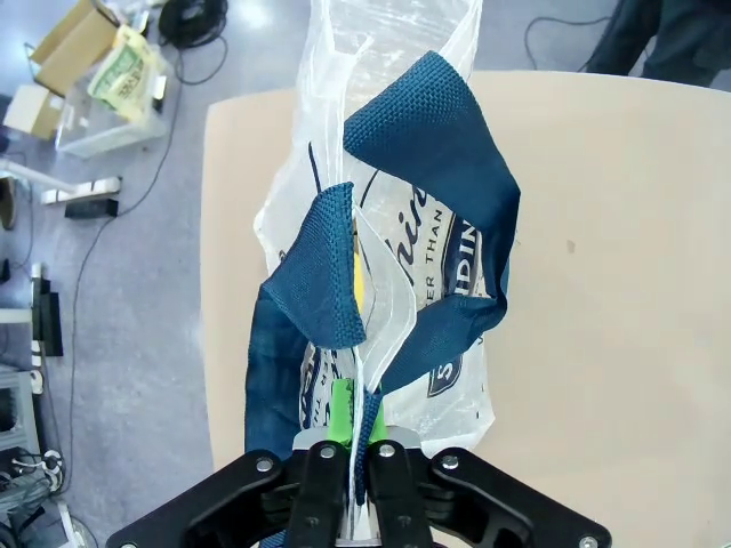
Looking at this photo, what's the depth of the spot at (173, 304)? In feet, please. Format: JSON
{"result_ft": 4.8}
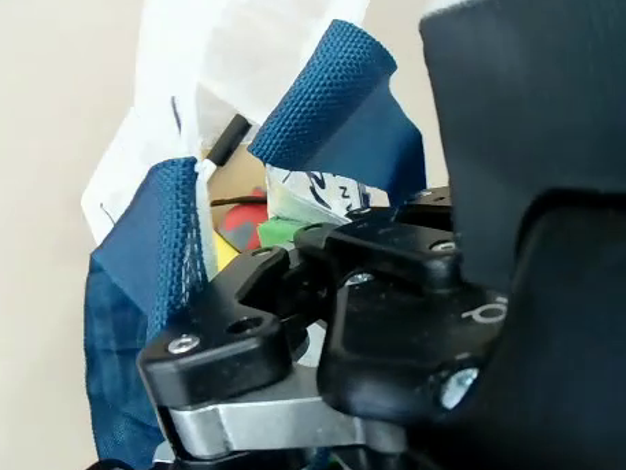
Looking at this photo, what's the depth of the spot at (69, 63)? In feet, please. Format: JSON
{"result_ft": 1.1}
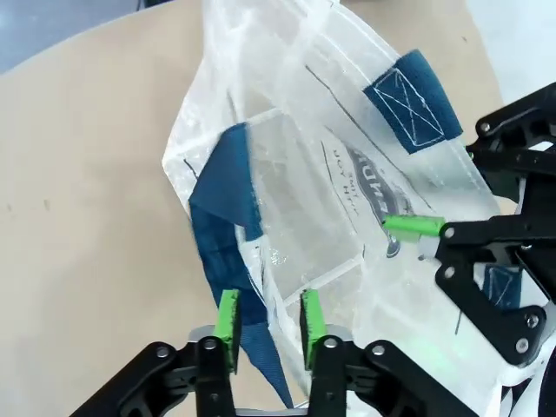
Looking at this photo, what's the depth of the spot at (33, 102)? In feet, please. Format: JSON
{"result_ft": 0.9}
